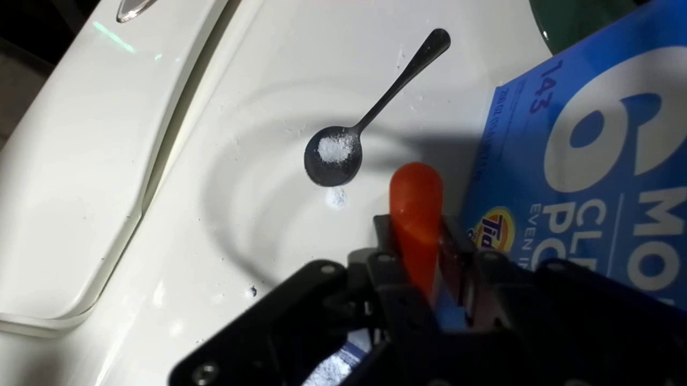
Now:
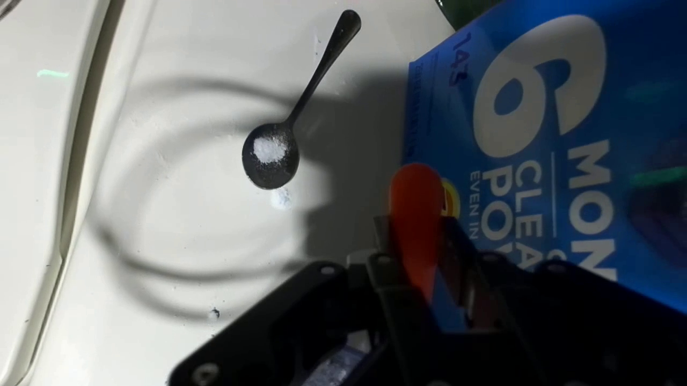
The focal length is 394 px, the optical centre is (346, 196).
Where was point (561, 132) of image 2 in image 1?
[636, 172]
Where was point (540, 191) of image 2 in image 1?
[600, 233]
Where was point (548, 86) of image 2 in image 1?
[631, 122]
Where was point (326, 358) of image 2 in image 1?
on the gripper
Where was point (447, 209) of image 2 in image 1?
[501, 239]
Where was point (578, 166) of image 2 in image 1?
[648, 212]
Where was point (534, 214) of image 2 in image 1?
[588, 258]
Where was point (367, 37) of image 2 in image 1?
[454, 57]
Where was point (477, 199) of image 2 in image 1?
[533, 233]
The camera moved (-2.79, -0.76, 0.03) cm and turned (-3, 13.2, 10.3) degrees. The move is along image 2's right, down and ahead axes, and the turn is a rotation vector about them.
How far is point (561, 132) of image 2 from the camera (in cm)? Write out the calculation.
Match in image 1: (636, 172)
Lens distortion: small
Corrected for the turn = (636, 172) rotated by (3, -13.2, -10.3) degrees = (507, 117)
Parallax in x = 507 - 561 = -54 px
Pixels from centre = 507 - 346 = 161 px
Depth = (focal length × move right - pixels from centre × move ahead) / parallax = (394 × (-2.79) - 161 × 0.03) / (-54) = (-1099.26 - 4.83) / (-54) = -1104.09 / (-54) = 20.4 cm
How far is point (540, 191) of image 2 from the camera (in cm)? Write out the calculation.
Match in image 1: (600, 233)
Lens distortion: small
Corrected for the turn = (600, 233) rotated by (3, -13.2, -10.3) degrees = (487, 176)
Parallax in x = 487 - 540 = -53 px
Pixels from centre = 487 - 346 = 141 px
Depth = (focal length × move right - pixels from centre × move ahead) / parallax = (394 × (-2.79) - 141 × 0.03) / (-53) = (-1099.26 - 4.23) / (-53) = -1103.49 / (-53) = 20.8 cm
